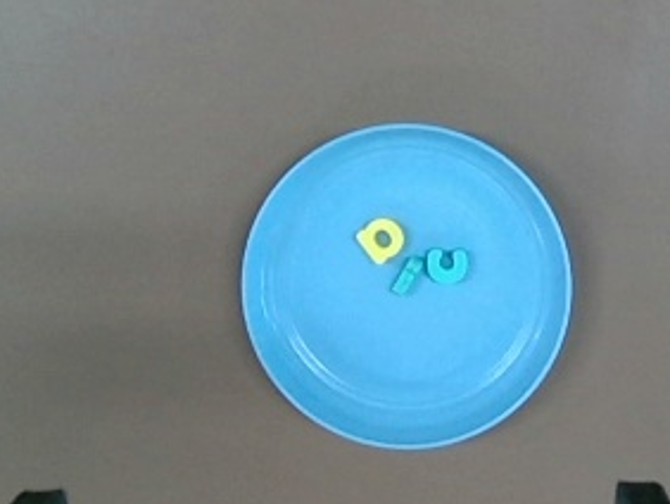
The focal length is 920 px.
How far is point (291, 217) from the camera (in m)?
0.564
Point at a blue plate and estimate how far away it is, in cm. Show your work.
Pixel: (412, 369)
Endpoints: (243, 286), (571, 286)
Span in the image = 571 - 243 = 328 px
Physical span ≈ 19.7 cm
Distance = focal length · physical span / span in the image = 920 · 19.7 / 328 = 55.3 cm
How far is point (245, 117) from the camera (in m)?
0.571
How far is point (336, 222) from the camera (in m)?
0.568
